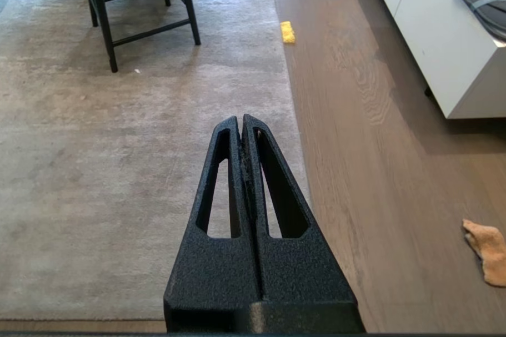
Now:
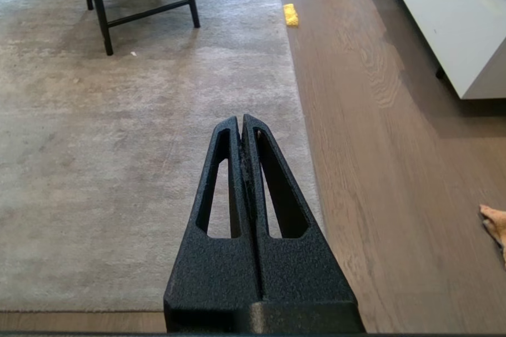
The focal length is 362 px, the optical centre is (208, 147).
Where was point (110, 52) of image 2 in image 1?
[114, 69]
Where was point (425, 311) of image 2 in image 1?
[410, 319]
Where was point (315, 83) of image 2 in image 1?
[310, 101]
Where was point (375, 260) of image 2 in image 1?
[364, 272]
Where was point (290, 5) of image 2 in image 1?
[287, 23]
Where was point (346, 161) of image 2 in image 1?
[338, 177]
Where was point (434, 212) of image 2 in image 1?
[420, 227]
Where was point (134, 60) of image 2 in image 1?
[137, 77]
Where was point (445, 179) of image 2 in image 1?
[431, 195]
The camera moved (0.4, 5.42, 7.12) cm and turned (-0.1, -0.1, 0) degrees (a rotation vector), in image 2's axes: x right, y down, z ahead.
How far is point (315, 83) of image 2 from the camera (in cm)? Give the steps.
Match in image 1: (310, 101)
Lens distortion: small
With the camera's turn undone = (310, 101) rotated by (0.1, 0.1, 0) degrees = (311, 100)
Disparity in y = 100 - 83 = 17 px
Pixels from centre = 100 - 147 = -47 px
Depth = (focal length * move down - pixels from centre * move ahead) / disparity = (362 * 5.42 - (-47) * 7.12) / 17 = (1962.04 - (-334.64)) / 17 = 2296.68 / 17 = 135.1 cm
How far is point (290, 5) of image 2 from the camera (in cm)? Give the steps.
Match in image 1: (287, 23)
Lens distortion: small
With the camera's turn undone = (287, 23) rotated by (0.1, 0.1, 0) degrees = (288, 22)
Disparity in y = 22 - 5 = 17 px
Pixels from centre = 22 - 147 = -125 px
Depth = (focal length * move down - pixels from centre * move ahead) / disparity = (362 * 5.42 - (-125) * 7.12) / 17 = (1962.04 - (-890)) / 17 = 2852.04 / 17 = 167.8 cm
